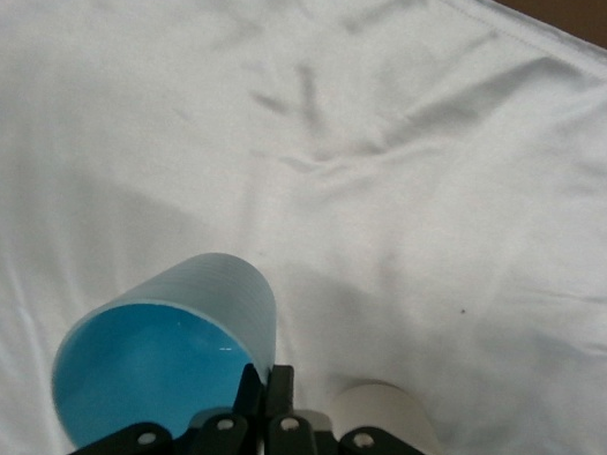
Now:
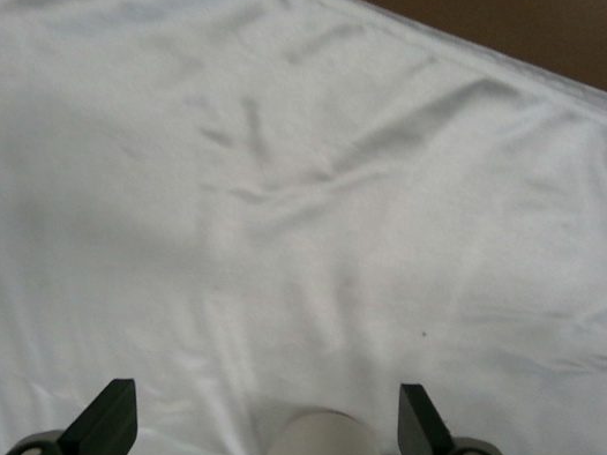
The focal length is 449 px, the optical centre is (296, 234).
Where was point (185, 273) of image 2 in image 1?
[231, 237]
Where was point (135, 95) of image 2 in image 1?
[191, 56]
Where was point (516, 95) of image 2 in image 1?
[577, 75]
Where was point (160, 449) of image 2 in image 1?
hidden
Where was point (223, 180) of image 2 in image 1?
[274, 147]
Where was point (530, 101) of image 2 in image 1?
[590, 82]
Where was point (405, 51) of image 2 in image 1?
[467, 25]
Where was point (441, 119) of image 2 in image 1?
[497, 97]
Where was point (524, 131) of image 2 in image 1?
[581, 113]
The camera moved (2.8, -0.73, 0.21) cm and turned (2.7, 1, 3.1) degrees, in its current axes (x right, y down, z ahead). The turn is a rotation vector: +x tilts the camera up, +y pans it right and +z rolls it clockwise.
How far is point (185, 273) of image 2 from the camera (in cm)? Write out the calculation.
Match in image 1: (231, 237)
Lens distortion: small
Without the rotation = (231, 237) rotated by (-2.7, -1, -3.1) degrees = (224, 262)
Parallax in x = 224 - 185 = 39 px
Pixels from centre = 224 - 296 = -72 px
Depth = (focal length * move right - pixels from centre * move ahead) / parallax = (449 * 2.8 - (-72) * 0.21) / 39 = (1257.2 - (-15.12)) / 39 = 1272.32 / 39 = 32.6 cm
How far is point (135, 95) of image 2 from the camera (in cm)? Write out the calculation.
Match in image 1: (191, 56)
Lens distortion: small
Without the rotation = (191, 56) rotated by (-2.7, -1, -3.1) degrees = (176, 85)
Parallax in x = 176 - 135 = 41 px
Pixels from centre = 176 - 296 = -120 px
Depth = (focal length * move right - pixels from centre * move ahead) / parallax = (449 * 2.8 - (-120) * 0.21) / 41 = (1257.2 - (-25.2)) / 41 = 1282.4 / 41 = 31.3 cm
